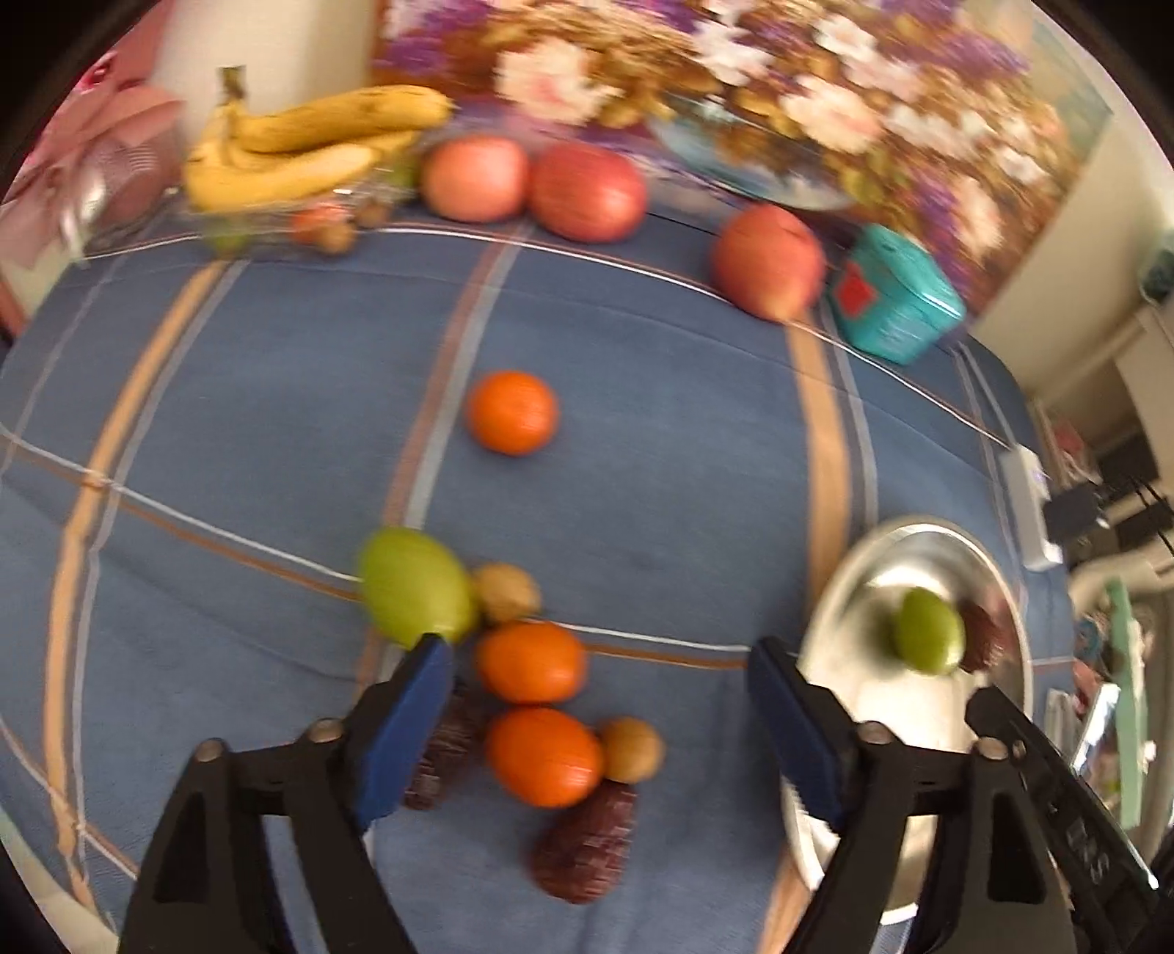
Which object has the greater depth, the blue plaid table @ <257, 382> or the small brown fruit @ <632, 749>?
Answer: The blue plaid table, I'd say.
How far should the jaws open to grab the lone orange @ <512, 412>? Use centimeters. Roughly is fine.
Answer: Roughly 4cm.
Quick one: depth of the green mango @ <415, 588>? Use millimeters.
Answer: Maybe 139mm.
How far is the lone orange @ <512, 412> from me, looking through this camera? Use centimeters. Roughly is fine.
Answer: Depth: 18cm.
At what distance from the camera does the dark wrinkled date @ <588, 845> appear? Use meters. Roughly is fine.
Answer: It's 0.13m away.
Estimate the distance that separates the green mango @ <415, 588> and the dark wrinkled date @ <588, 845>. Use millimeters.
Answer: I'd say 108mm.
